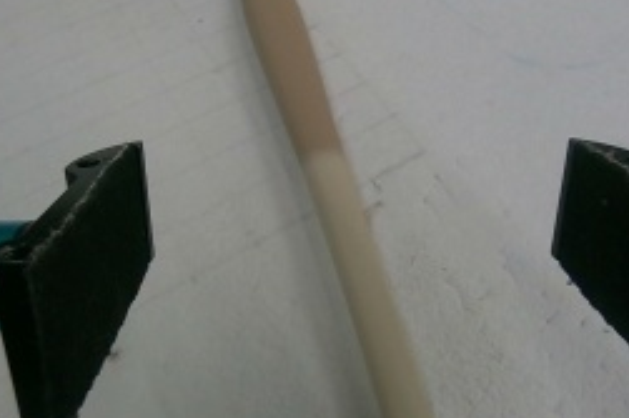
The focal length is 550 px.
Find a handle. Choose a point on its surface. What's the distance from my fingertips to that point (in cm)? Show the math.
Where the fingertips would meet: pixel (338, 183), depth: about 11.2 cm
Handle: pixel (329, 146), depth: about 19.9 cm
Ahead = object depth - fingertip depth = 19.9 - 11.2 = 8.7 cm
Right of the fingertips: about 0.4 cm
Down from the fingertips: about -0.9 cm
Total distance = sqrt(ahead^2 + right^2 + down^2) = sqrt(8.7^2 + 0.4^2 + (-0.9)^2) = 8.8 cm
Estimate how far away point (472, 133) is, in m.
0.208
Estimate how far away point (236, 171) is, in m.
0.200
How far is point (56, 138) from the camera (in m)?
0.210
